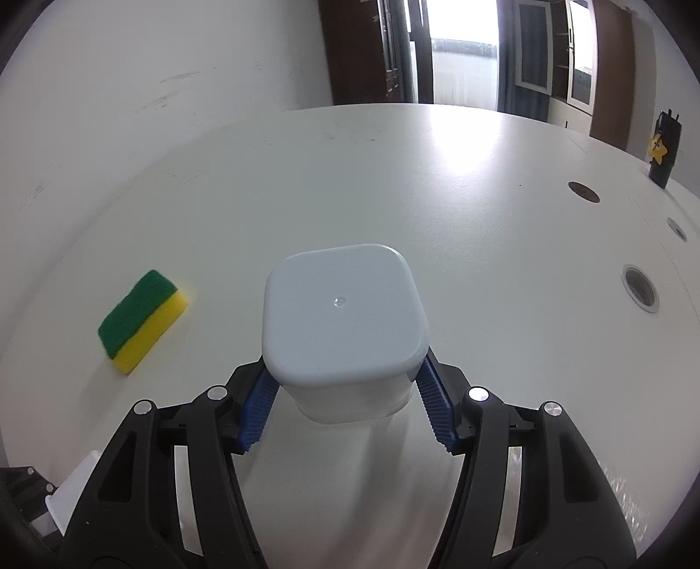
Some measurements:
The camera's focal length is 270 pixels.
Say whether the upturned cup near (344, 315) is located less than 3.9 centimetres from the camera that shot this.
no
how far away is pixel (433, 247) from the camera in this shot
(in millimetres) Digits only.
224
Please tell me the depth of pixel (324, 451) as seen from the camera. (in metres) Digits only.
0.125
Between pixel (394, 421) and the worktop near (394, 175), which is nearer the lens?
pixel (394, 421)
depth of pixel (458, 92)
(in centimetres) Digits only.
234.7
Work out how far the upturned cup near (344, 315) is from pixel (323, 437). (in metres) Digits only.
0.090
